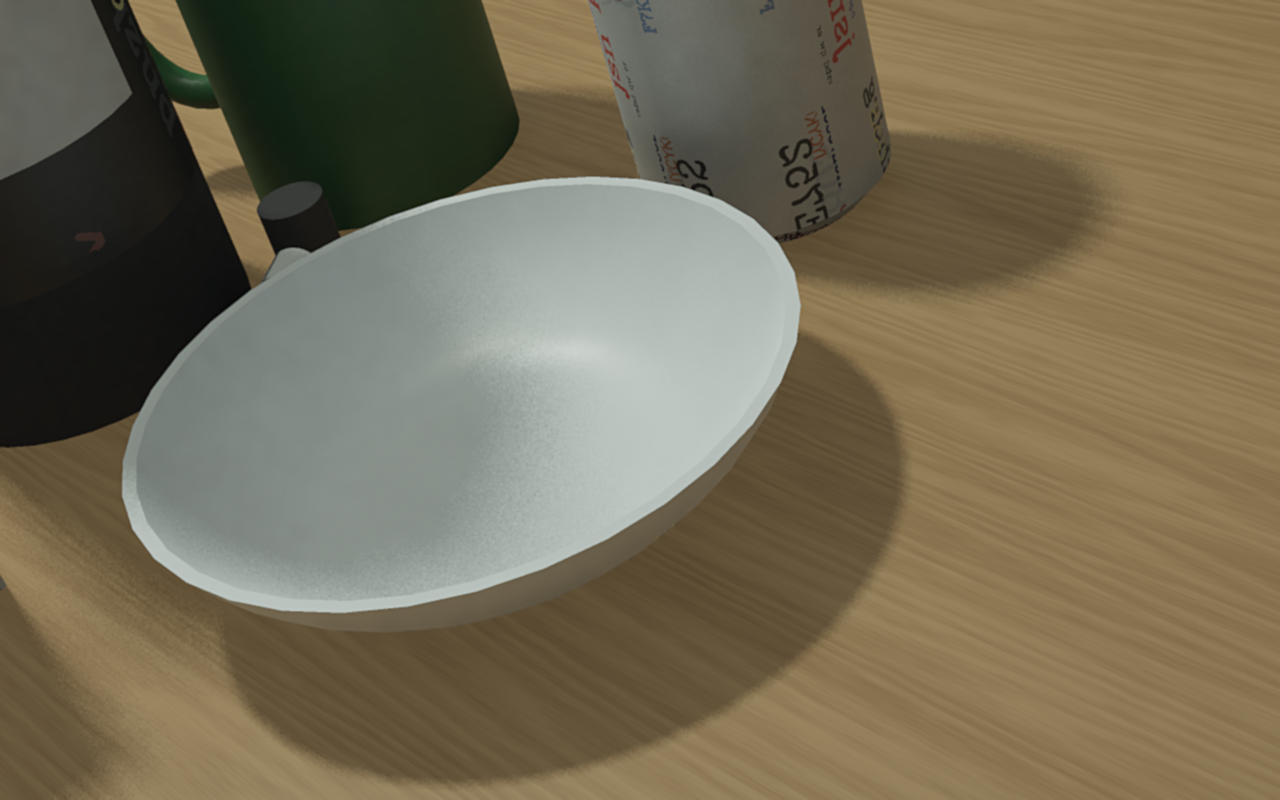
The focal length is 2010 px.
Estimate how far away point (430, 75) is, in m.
0.528
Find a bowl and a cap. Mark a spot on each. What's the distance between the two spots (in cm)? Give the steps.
Bowl: pixel (464, 405), depth: about 45.7 cm
Cap: pixel (297, 218), depth: about 52.1 cm
Gap across the image: about 6.9 cm
Depth gap = 52.1 - 45.7 = 6.4 cm
Distance = sqrt(gap across the image^2 + depth gap^2) = sqrt(6.9^2 + 6.4^2) = 9.4 cm
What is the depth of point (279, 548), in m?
0.422
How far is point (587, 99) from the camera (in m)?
0.572
